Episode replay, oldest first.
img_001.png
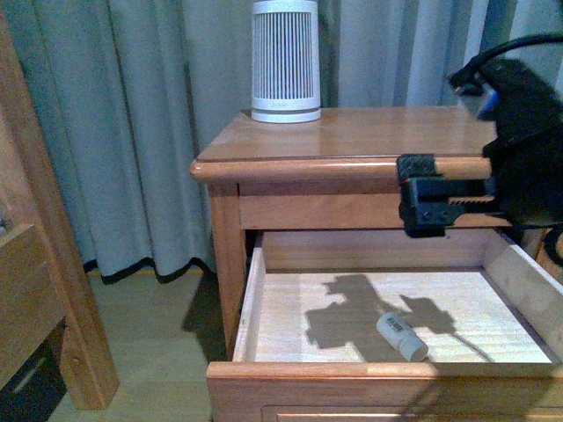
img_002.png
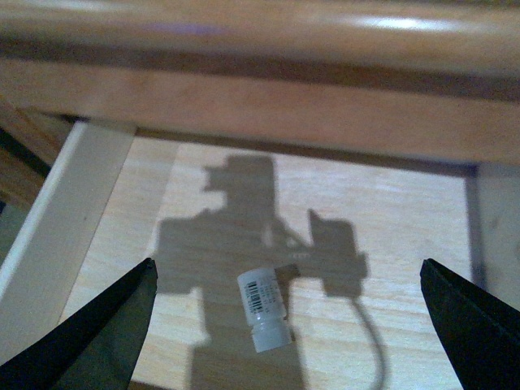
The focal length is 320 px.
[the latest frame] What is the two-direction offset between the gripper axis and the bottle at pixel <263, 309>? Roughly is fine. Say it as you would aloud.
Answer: left by one centimetre, down by eleven centimetres
